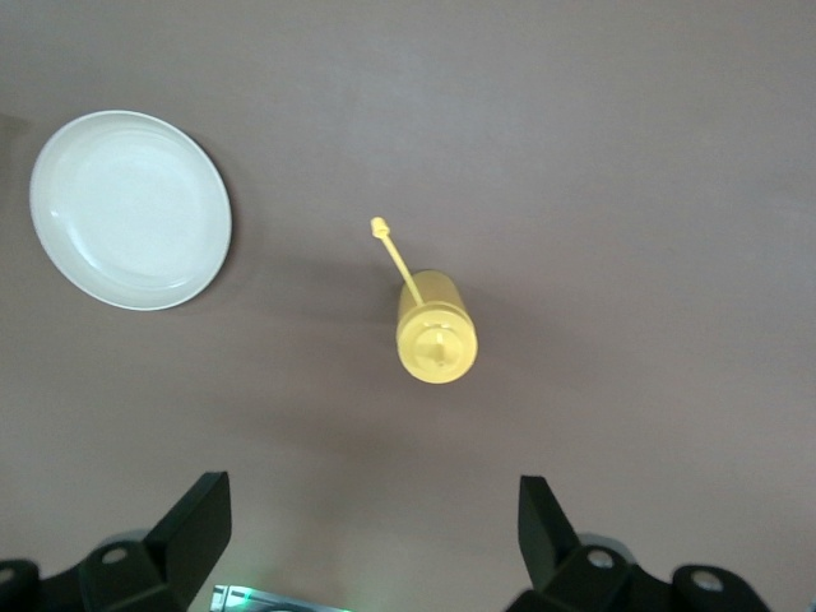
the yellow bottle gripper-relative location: Right: 3 cm, then up: 0 cm, then forward: 22 cm.
